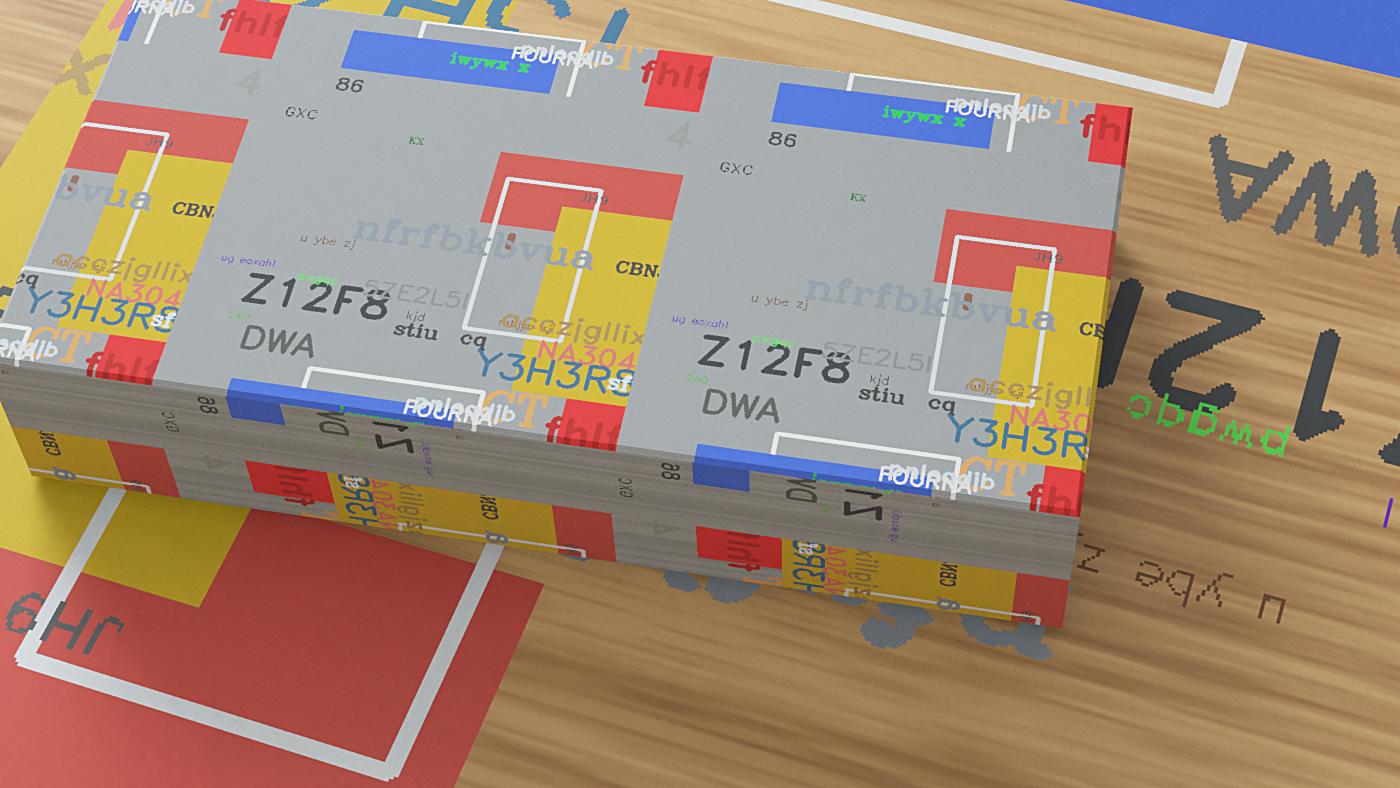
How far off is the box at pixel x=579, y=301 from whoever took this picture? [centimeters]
Approx. 44.1 centimeters
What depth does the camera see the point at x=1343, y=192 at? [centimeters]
Approx. 49.4 centimeters
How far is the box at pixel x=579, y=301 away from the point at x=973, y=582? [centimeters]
Approx. 7.9 centimeters
